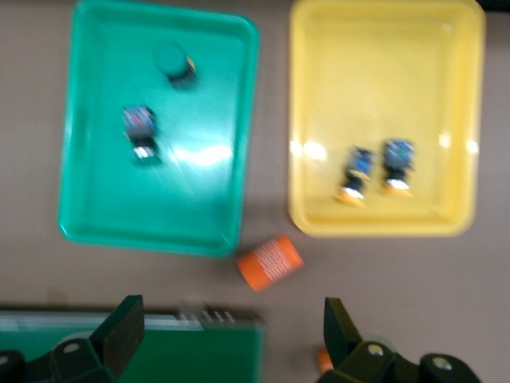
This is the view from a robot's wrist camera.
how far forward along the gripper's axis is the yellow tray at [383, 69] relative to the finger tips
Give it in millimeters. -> around 313 millimeters
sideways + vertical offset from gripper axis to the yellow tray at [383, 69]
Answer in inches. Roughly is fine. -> right 8 inches / up 8 inches
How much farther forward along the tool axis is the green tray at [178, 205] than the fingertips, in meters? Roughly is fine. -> around 0.30 meters
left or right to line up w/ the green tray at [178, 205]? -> left
